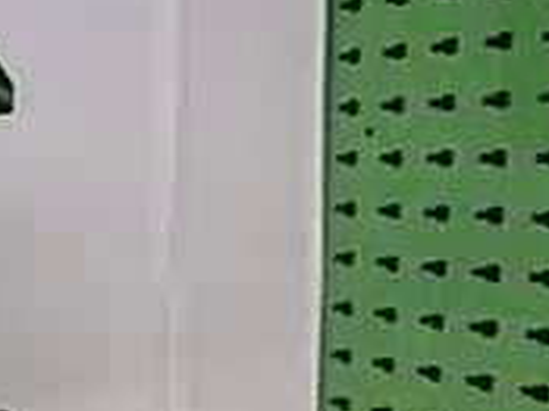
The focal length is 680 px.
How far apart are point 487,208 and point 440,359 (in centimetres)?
14.6

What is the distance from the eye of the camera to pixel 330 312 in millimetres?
689

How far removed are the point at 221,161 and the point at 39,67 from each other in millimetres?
173

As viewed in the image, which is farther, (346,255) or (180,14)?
(346,255)

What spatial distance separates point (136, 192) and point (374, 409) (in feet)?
1.08

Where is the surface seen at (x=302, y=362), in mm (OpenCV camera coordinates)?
(29, 160, 676)

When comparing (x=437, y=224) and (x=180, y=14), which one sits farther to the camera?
(x=437, y=224)

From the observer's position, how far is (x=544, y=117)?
21.90 inches

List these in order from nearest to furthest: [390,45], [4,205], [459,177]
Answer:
[4,205], [459,177], [390,45]

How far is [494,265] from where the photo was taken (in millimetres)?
584

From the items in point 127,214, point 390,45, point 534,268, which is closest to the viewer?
point 127,214

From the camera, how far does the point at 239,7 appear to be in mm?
587

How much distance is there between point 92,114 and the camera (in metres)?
0.48

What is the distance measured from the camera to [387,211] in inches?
25.74

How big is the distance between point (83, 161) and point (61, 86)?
51mm

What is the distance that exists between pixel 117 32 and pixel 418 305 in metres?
0.35

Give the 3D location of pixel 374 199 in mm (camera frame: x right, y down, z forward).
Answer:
(98, -5, 658)

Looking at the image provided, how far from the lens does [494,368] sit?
0.58m

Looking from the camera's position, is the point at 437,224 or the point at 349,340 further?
the point at 349,340

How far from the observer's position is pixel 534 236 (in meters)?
0.56

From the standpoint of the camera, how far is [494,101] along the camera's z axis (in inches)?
23.09

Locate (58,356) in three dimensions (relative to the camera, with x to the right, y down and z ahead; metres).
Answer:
(-0.147, 0.103, 0.460)

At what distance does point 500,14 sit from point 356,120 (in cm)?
16.4
